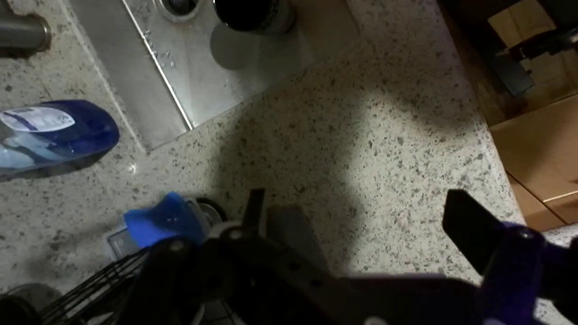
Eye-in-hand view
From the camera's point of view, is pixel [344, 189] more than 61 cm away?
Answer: No
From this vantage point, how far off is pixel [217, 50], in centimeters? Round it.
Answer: 63 cm
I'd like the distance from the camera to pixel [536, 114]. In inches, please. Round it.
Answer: 38 in
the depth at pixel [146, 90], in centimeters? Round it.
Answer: 61 cm
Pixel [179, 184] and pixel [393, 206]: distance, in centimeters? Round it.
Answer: 34 cm
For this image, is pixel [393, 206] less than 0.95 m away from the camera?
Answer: Yes
